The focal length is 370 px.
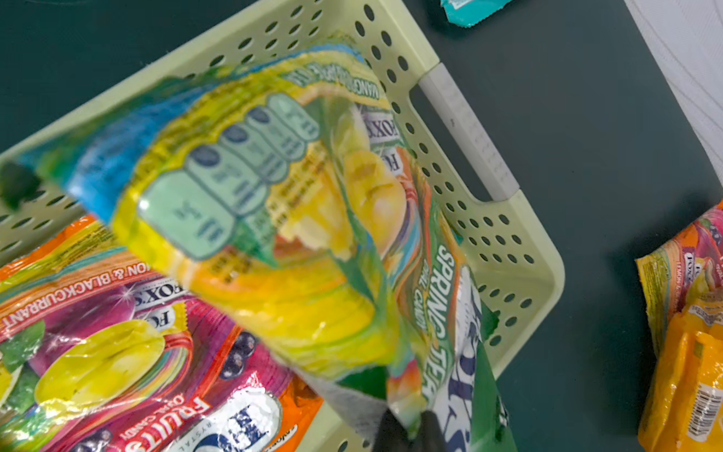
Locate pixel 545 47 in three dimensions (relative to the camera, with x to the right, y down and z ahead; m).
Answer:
(0.172, -0.155, 0.326)

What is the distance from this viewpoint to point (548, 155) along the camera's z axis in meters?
0.323

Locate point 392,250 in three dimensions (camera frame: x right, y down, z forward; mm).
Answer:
(9, 6, 102)

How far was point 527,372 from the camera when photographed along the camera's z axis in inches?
12.11

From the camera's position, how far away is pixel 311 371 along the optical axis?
0.073 m

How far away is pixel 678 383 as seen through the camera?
294mm

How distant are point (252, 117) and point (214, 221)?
0.073ft

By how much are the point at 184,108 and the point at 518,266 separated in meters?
0.221

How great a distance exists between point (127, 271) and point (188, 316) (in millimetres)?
38

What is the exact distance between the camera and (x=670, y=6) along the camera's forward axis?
0.336 m

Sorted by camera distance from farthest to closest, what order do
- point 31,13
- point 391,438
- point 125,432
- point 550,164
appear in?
point 550,164
point 31,13
point 125,432
point 391,438

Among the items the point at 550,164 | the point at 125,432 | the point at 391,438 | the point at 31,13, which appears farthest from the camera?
the point at 550,164

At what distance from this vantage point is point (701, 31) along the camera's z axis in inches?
12.86

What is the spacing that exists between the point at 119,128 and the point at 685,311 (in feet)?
1.407

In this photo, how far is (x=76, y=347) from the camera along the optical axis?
0.654 feet

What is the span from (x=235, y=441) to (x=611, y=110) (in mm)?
412

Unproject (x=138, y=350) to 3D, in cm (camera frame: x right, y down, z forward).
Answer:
(-11.4, 6.0, 20.5)

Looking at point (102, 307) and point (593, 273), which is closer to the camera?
point (102, 307)

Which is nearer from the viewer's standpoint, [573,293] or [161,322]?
[161,322]

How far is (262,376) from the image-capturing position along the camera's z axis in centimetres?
22.1

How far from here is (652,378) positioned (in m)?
0.352

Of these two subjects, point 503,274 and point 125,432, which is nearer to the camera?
point 125,432

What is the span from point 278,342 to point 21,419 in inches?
7.80
